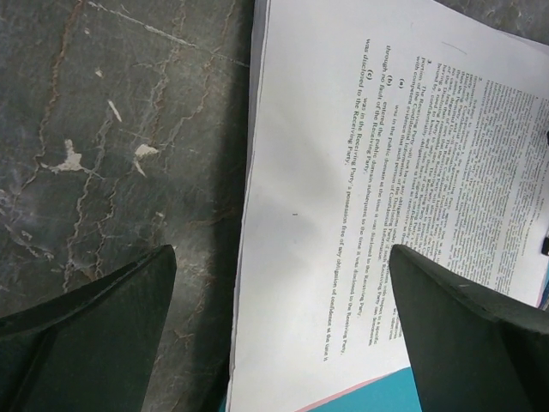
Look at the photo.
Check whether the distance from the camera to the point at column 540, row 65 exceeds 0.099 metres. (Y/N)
Y
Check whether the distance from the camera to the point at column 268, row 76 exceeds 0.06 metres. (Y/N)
Y
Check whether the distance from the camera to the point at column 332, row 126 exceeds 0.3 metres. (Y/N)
N
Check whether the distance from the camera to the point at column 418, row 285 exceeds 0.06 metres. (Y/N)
Y
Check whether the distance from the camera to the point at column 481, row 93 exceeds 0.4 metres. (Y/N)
N
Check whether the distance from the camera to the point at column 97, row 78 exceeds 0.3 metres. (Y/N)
N
